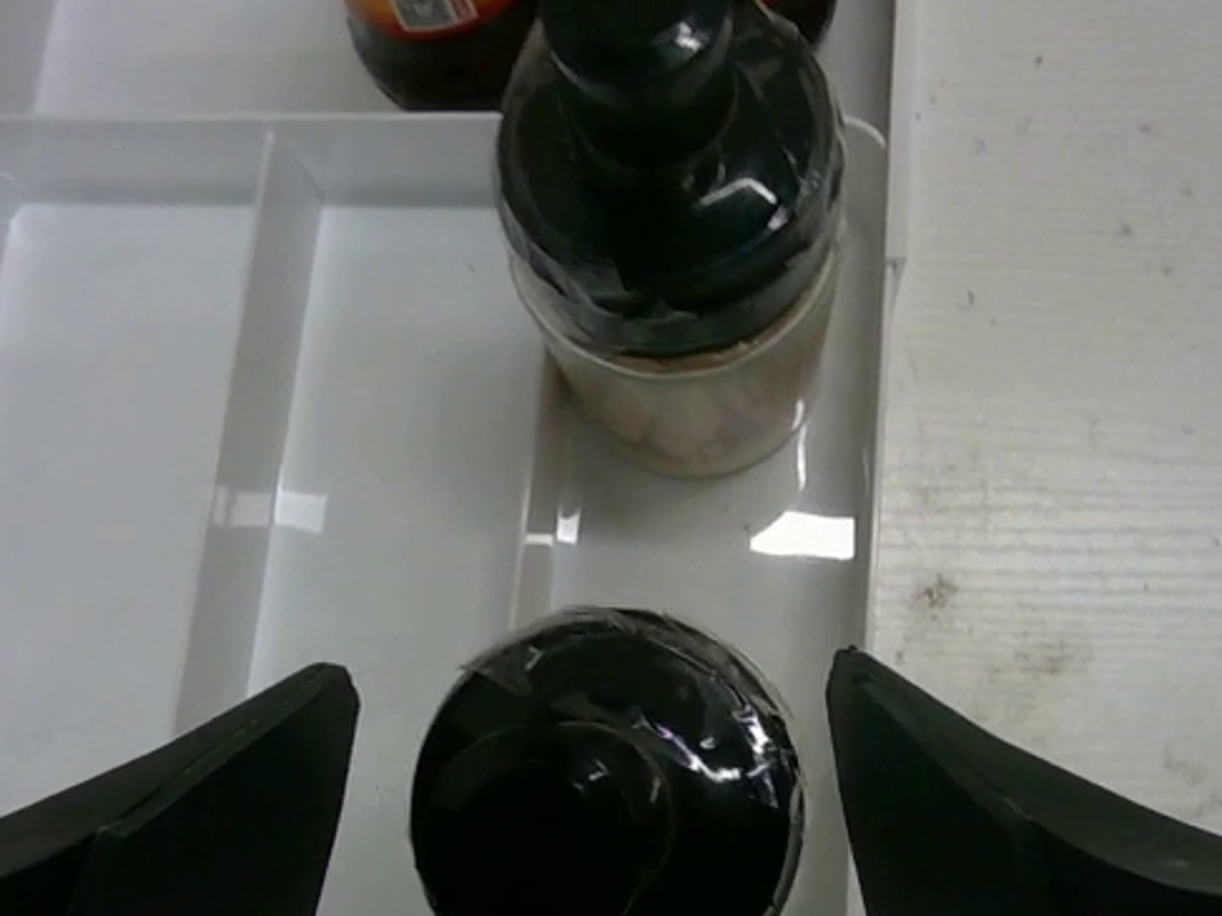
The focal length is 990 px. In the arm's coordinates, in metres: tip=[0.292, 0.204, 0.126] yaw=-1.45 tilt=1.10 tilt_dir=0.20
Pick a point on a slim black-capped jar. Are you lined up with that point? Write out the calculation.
Slim black-capped jar: at (608, 784)
Where the gripper would land if it went straight down: (588, 681)
Error right in the picture ≈ 0.009 m
Error up in the picture ≈ -0.015 m
Picture right, in the arm's axes = (cos(yaw), sin(yaw)) = (cos(-1.45), sin(-1.45)) = (0.121, -0.993)
Picture up, in the arm's axes = (-sin(yaw), cos(yaw)) = (0.993, 0.121)
Move = error right × picture right + error up × picture up = 0.009 × (0.121, -0.993) + (-0.015) × (0.993, 0.121) = (-0.014, -0.011) m
Target = tip + move = (0.292, 0.204) + (-0.014, -0.011) = (0.278, 0.193) m
Distance to move = √((-0.014)² + (-0.011)²) = 0.018 m
Lined up (within 0.02 m)? 0.018 < 0.02, so yes
